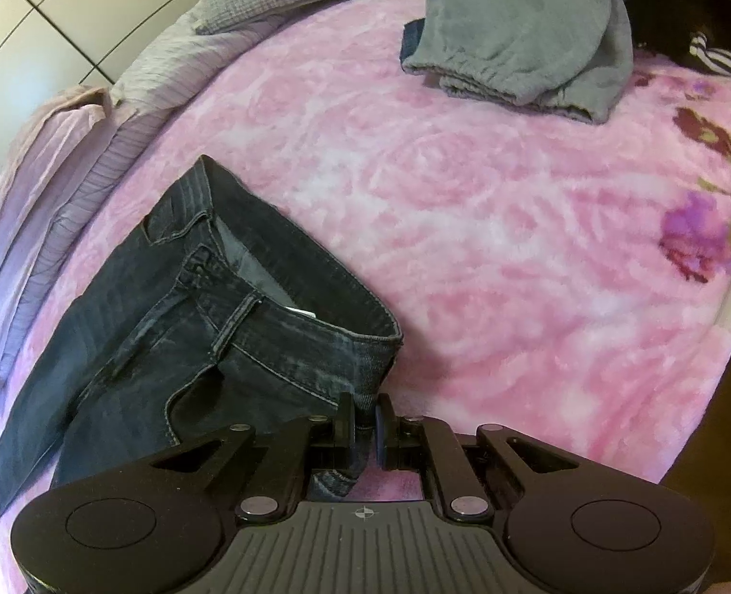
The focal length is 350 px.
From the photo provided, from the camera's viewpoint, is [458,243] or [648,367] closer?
[648,367]

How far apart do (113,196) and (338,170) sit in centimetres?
53.7

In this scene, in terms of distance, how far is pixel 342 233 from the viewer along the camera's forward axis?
0.839ft

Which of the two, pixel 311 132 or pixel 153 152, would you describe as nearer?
pixel 311 132

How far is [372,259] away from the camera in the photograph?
0.233 meters

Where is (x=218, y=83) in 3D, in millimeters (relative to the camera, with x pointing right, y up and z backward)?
(-284, 420, -565)

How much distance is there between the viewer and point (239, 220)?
0.308 meters

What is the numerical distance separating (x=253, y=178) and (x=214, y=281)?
0.445 ft

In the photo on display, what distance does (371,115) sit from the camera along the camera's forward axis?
0.311m

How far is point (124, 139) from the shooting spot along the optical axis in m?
0.526

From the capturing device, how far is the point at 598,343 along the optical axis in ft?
0.494

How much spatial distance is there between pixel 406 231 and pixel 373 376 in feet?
0.377

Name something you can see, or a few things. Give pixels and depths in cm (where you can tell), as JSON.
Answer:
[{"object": "grey folded garment", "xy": [523, 51], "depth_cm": 22.7}, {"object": "small white tag", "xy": [303, 312]}, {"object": "striped cloth", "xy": [714, 56]}, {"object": "pink plush blanket", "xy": [484, 224], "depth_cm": 20.6}, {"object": "jeans", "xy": [182, 320], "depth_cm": 27.0}]

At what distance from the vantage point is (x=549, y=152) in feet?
0.670

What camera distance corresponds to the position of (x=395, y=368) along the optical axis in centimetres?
18.8

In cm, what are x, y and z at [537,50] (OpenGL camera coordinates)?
(14.3, 20.7, -21.9)

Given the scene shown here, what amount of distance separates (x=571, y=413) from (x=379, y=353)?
0.098 metres

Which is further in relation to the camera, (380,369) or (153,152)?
(153,152)
